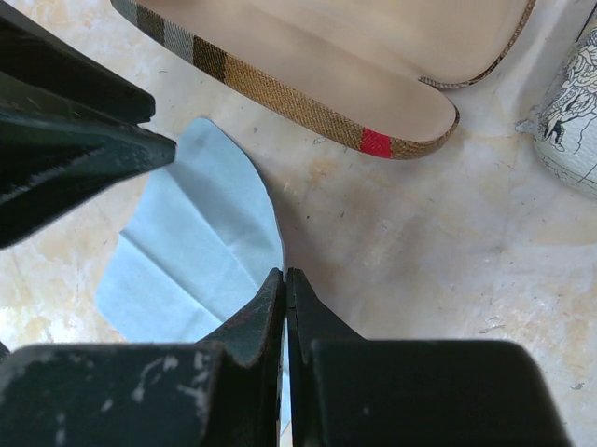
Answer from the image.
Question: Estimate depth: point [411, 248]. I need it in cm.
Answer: ~15.7 cm

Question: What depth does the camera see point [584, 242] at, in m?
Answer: ~0.136 m

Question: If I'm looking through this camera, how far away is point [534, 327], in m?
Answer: ~0.141 m

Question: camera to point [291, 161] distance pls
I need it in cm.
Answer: ~17.7 cm

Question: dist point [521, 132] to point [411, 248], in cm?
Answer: ~6.3 cm

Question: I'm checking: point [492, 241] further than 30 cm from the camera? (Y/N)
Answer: N

